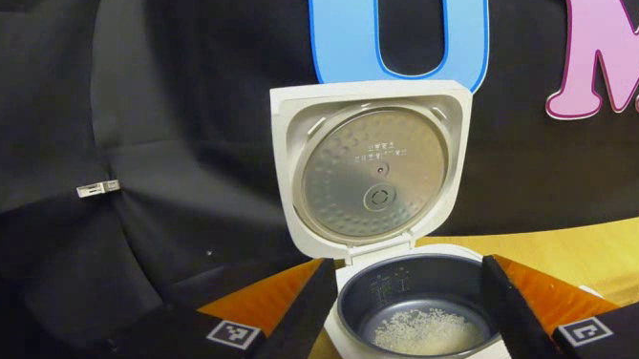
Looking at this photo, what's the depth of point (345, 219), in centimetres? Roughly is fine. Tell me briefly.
The distance from the camera to point (345, 219) is 37 centimetres.
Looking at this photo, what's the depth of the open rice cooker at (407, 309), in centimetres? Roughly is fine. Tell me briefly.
The distance from the camera to the open rice cooker at (407, 309) is 41 centimetres.
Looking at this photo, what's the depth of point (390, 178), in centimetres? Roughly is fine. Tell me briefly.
The distance from the camera to point (390, 178) is 35 centimetres.
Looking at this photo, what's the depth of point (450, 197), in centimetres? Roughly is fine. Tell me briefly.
The distance from the camera to point (450, 197) is 40 centimetres.
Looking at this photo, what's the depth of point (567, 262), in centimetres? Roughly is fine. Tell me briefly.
The distance from the camera to point (567, 262) is 45 centimetres.
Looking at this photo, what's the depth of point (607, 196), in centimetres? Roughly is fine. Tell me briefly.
The distance from the camera to point (607, 196) is 45 centimetres.
